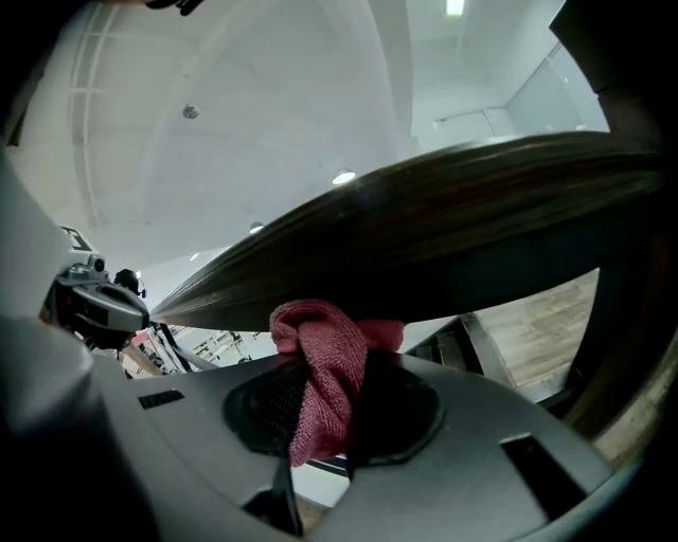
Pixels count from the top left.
the surface at (411,140) distance from lens	2.15 m
deeper object, the surface at (407,147) vs the surface at (428,356)	the surface at (407,147)
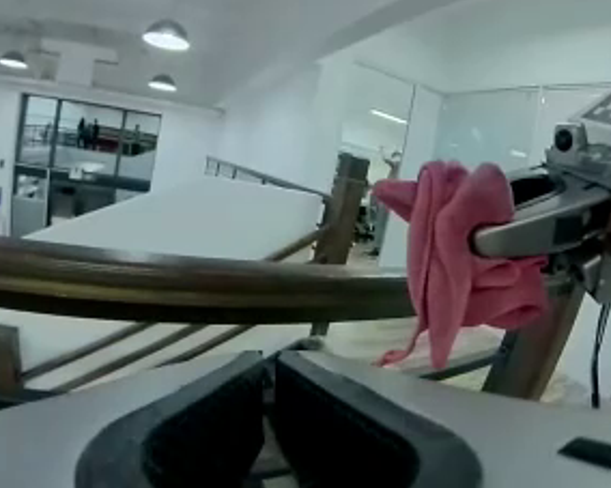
the surface at (386,297) distance from lens	0.53 m
deeper object, the surface at (171,147) vs the surface at (259,108)	the surface at (171,147)
